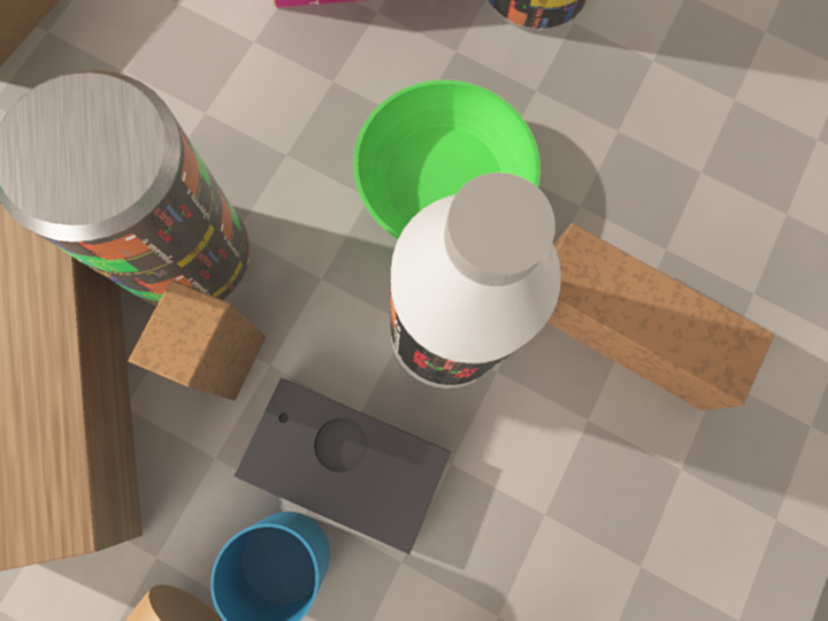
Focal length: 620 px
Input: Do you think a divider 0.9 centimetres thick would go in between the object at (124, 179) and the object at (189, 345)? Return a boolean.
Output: false
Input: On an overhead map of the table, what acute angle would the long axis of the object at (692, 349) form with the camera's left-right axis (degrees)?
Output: 30 degrees
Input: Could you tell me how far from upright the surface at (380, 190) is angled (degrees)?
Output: 45 degrees
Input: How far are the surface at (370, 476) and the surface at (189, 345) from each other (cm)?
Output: 10.7 centimetres
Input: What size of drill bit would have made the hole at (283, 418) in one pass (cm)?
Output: 0.5 centimetres
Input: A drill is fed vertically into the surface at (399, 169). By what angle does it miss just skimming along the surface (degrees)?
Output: 90 degrees
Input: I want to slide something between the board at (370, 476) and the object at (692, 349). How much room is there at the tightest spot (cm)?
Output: 8.6 centimetres
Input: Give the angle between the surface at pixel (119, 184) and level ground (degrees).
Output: 0 degrees
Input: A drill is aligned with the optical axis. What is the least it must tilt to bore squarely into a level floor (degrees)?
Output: 13 degrees
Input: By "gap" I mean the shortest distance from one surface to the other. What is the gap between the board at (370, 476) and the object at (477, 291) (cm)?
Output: 2.7 centimetres
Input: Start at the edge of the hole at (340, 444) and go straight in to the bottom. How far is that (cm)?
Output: 0.8 centimetres
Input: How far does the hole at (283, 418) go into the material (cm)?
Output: 0.6 centimetres
